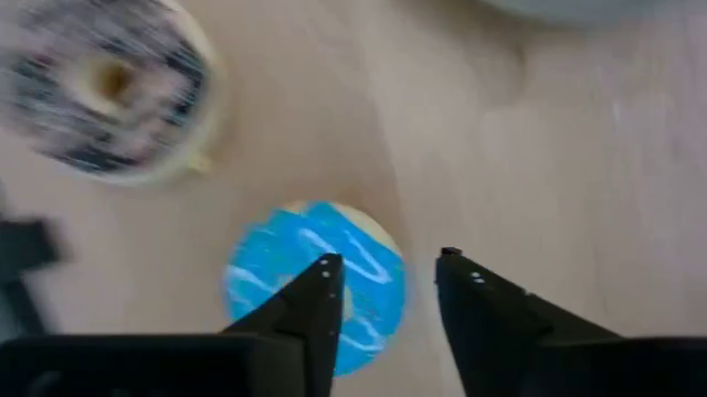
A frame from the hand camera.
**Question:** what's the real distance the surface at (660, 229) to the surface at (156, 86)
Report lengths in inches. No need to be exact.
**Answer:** Best guess: 10 in.

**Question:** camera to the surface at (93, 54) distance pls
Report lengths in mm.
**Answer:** Roughly 141 mm.

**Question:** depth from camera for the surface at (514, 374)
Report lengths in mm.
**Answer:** Approximately 63 mm.

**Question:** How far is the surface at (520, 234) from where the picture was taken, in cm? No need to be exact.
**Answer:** It's 19 cm away.

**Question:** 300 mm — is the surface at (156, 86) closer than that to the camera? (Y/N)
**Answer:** Y.

